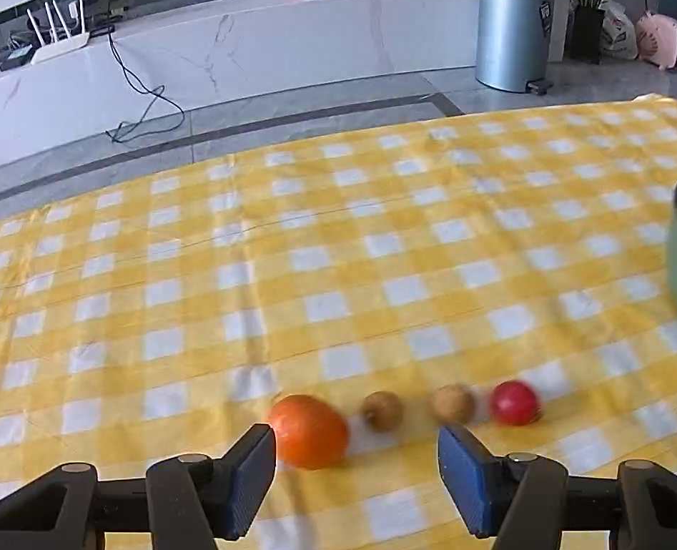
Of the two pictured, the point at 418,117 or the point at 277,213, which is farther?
the point at 418,117

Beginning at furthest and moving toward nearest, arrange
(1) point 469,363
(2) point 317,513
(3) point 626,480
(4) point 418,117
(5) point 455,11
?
(5) point 455,11, (4) point 418,117, (1) point 469,363, (2) point 317,513, (3) point 626,480

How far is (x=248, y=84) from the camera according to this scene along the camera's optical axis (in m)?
1.672

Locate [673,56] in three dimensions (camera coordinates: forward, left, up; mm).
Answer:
(1846, -1433, 974)

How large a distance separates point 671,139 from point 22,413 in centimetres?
76.8

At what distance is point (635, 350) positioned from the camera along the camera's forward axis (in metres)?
0.347

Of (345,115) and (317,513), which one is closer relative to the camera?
(317,513)

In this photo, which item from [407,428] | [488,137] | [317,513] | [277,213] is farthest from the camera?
[488,137]

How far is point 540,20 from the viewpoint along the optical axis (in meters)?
1.487

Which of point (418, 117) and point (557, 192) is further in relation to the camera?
point (418, 117)

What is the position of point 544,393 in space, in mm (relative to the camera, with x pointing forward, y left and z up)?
(329, -136, -77)

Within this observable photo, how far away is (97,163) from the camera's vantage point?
4.861ft

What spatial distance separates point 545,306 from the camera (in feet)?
1.266

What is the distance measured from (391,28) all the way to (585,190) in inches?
54.72

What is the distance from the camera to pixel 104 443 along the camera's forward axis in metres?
0.321

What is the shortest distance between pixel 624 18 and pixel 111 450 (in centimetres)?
237.4

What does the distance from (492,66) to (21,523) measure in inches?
72.04

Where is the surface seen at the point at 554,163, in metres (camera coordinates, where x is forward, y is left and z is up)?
(0.540, -0.233, 0.124)

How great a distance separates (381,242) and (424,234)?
0.126 feet

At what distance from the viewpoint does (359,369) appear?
35.6 centimetres

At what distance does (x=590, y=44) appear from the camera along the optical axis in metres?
1.873

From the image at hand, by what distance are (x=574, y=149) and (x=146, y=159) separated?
4.075 feet

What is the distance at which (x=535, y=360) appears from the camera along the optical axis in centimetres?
34.9
